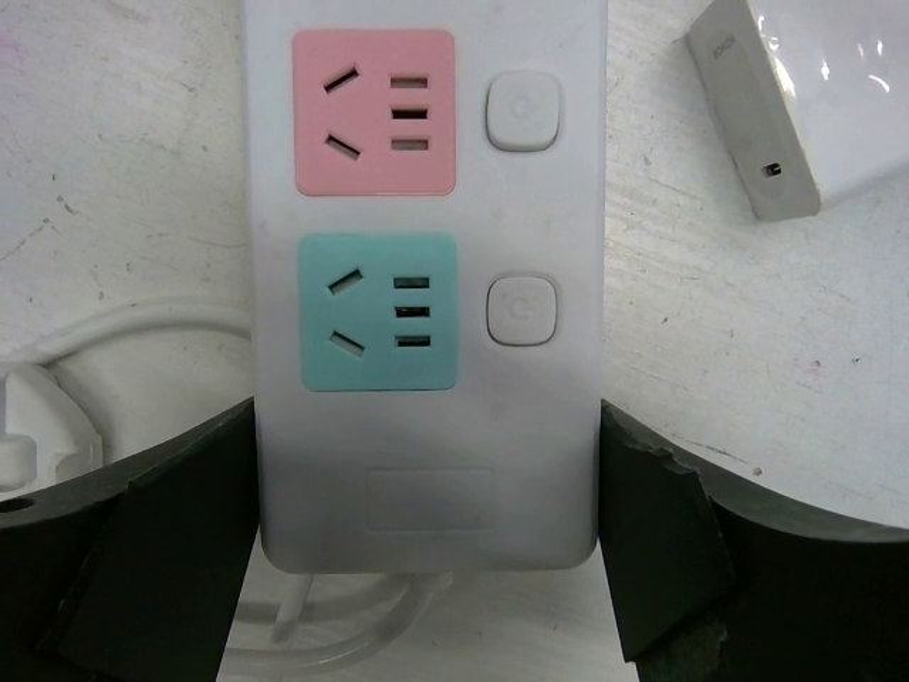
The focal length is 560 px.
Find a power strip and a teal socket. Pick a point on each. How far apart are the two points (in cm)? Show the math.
Power strip: pixel (428, 135), depth: about 11.5 cm
Teal socket: pixel (377, 294), depth: about 11.9 cm
Offset across the image: about 3.5 cm
Depth offset = 11.9 - 11.5 = 0.4 cm
Straight-line distance = sqrt(offset across the image^2 + depth offset^2) = sqrt(3.5^2 + 0.4^2) = 3.5 cm
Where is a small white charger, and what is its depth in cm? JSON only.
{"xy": [806, 78], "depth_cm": 12.0}
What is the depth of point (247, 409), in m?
0.133
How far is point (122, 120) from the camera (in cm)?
15.0
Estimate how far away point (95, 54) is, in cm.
14.8
